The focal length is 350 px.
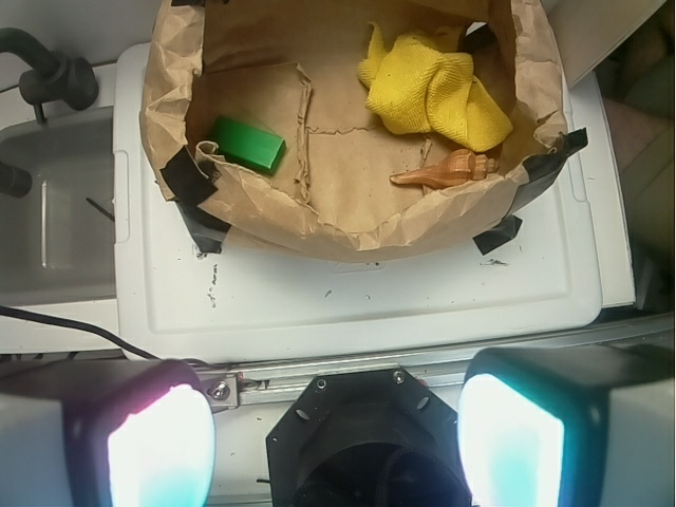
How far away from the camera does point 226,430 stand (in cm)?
28.5

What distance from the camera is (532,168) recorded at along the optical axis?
0.169m

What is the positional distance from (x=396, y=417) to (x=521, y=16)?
10.70 inches

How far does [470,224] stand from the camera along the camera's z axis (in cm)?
18.4

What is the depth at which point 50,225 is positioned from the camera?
31.9 cm

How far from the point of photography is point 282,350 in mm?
288

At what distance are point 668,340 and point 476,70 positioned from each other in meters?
0.297

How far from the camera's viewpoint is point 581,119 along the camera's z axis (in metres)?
0.296

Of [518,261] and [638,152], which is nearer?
[518,261]

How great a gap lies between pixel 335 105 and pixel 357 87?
2.6 centimetres

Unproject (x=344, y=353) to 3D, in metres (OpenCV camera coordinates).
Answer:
(0.020, 0.078, 0.287)

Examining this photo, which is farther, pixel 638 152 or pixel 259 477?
pixel 638 152

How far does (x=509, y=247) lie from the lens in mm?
290

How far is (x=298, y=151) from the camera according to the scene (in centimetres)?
29.9

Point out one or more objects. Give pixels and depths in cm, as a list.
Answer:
- yellow cloth (433, 87): 26.8 cm
- metal rail (423, 364): 28.2 cm

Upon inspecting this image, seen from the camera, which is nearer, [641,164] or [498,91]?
[498,91]

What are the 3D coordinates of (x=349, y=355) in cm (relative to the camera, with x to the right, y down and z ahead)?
(2.3, 8.0, 28.8)

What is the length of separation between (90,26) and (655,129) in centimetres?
62.2
